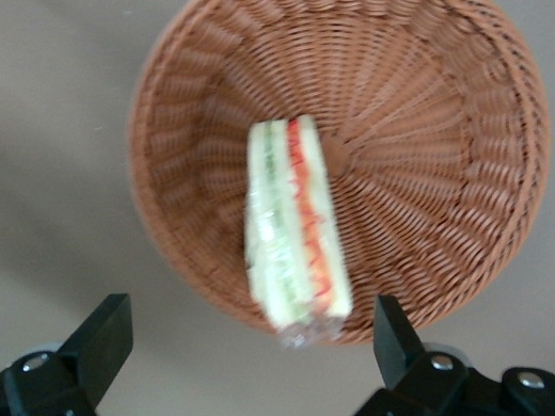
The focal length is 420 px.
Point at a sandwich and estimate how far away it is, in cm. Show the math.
Location: (296, 221)
Endpoints: (264, 121), (312, 340)
Apparent size = √((312 - 264)² + (340 - 121)²) = 224 px
Physical size ≈ 15.5 cm
Distance from the camera = focal length · physical size / apparent size = 420 · 15.5 / 224 = 29.1 cm
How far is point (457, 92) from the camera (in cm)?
31.2
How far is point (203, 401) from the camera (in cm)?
43.1
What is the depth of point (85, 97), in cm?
34.7
